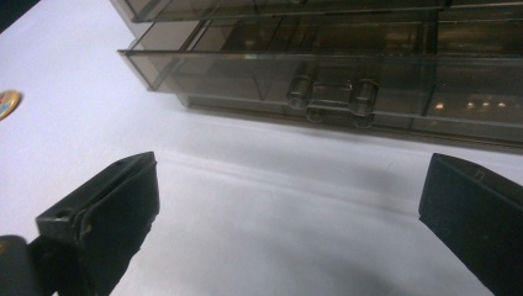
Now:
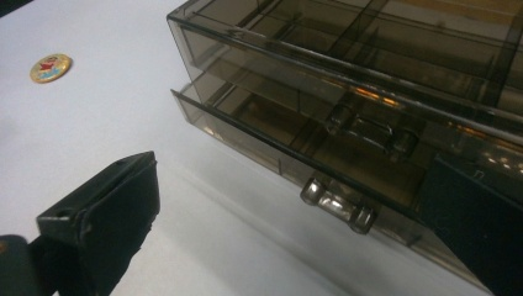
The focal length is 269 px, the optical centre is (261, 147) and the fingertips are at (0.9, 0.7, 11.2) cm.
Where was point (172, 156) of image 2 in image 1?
[147, 142]
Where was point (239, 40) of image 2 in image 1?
out of view
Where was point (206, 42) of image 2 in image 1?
out of view
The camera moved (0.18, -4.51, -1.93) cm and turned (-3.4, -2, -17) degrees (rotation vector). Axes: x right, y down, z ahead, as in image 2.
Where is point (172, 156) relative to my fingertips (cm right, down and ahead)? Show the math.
Match in image 1: (147, 142)
Lens distortion: small
Corrected for the turn = (147, 142) rotated by (3.4, 2, 17) degrees = (166, 95)
Parallax in y = 95 − 156 = -61 px
Pixels from centre = 95 − 147 = -52 px
Depth = (focal length × move down − pixels from centre × move ahead) ÷ parallax = (269 × (-4.51) − (-52) × (-1.93)) ÷ (-61) = (-1213.19 − 100.36) ÷ (-61) = -1313.55 ÷ (-61) = 21.5 cm
Right of the camera = (x − centre x) × depth ÷ focal length = (172 − 261) × 21.5 ÷ 269 = -7.1 cm
Down from the camera = (y − centre y) × depth ÷ focal length = (156 − 147) × 21.5 ÷ 269 = 0.7 cm
From the fingertips = (right, down, depth) − fingertips = (-7.1, 0.7, 21.5) − (0.9, 0.7, 11.2) = (-8.0, 0.0, 10.3) cm
If I closed now, would that point be between the fingertips? no
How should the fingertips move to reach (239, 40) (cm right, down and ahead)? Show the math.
Match in image 1: out of view, so can't triangulate
Estimated depth ≈ 12.2 cm
Right of the camera = (x − centre x) × depth ÷ focal length = (239 − 261) × 12.2 ÷ 269 = -1.0 cm
Down from the camera = (y − centre y) × depth ÷ focal length = (40 − 147) × 12.2 ÷ 269 = -4.9 cm
From the fingertips = (right, down, depth) − fingertips = (-1.0, -4.9, 12.2) − (0.9, 0.7, 11.2) = (-1.9, -5.6, 1.0) cm
If I closed now, would that point be between the fingertips? no
